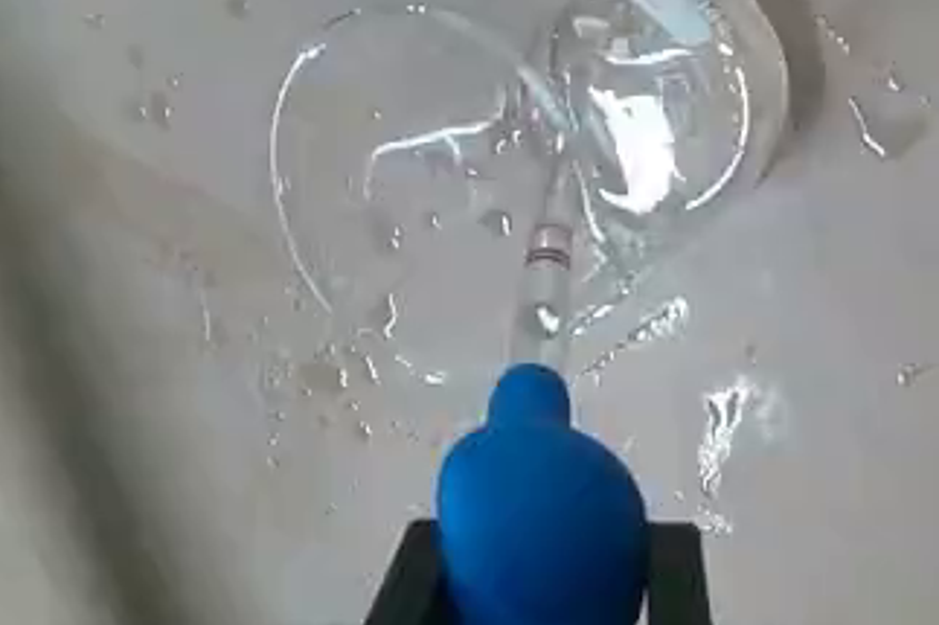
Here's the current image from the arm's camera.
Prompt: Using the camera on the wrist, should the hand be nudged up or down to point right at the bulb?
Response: up

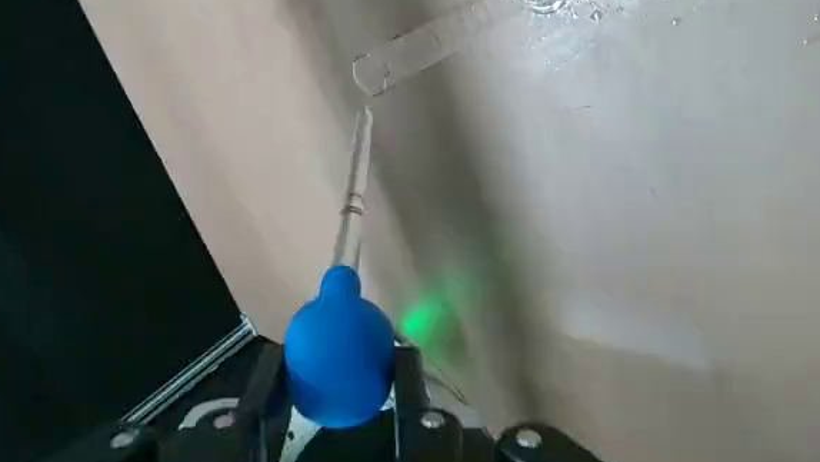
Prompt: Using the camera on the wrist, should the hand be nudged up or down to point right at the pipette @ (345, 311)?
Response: up

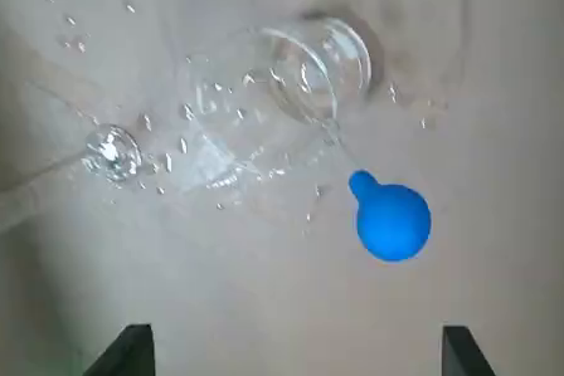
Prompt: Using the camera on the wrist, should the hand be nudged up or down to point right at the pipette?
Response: up

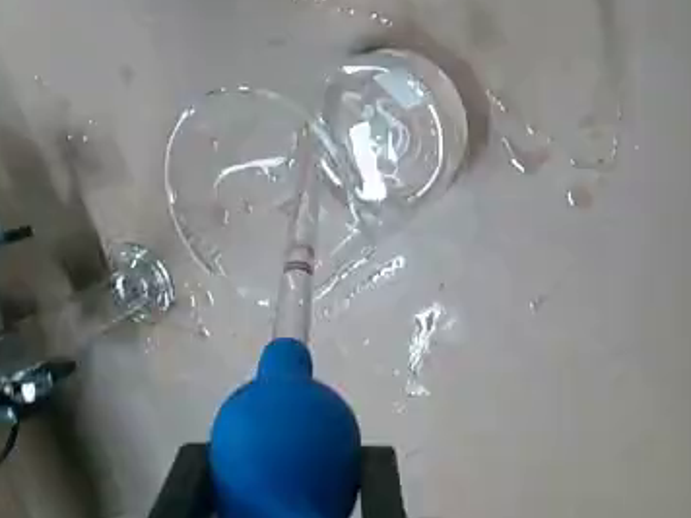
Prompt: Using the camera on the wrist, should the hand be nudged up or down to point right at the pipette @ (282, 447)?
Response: up

